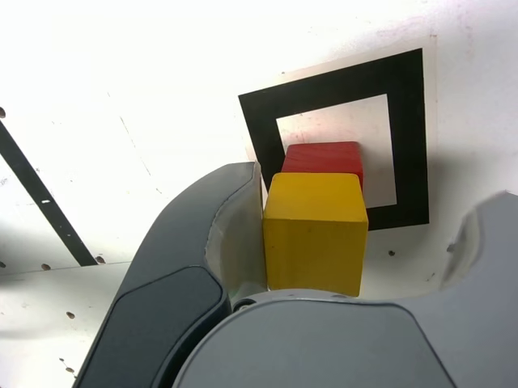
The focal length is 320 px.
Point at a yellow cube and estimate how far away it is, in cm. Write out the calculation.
Position in the image: (313, 229)
Edge pixels: (263, 226), (366, 236)
Size in the image = sqrt((366 - 263)^2 + (236 - 226)^2) = 103 px
Actual size ≈ 3.9 cm
Distance from the camera = focal length * actual size / size in the image = 320 * 3.9 / 103 = 12.1 cm
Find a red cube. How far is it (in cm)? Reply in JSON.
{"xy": [324, 156], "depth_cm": 17.0}
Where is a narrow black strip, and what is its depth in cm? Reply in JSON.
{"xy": [40, 197], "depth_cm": 25.0}
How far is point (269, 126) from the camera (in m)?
0.188
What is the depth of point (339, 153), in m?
0.171
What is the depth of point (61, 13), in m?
0.176
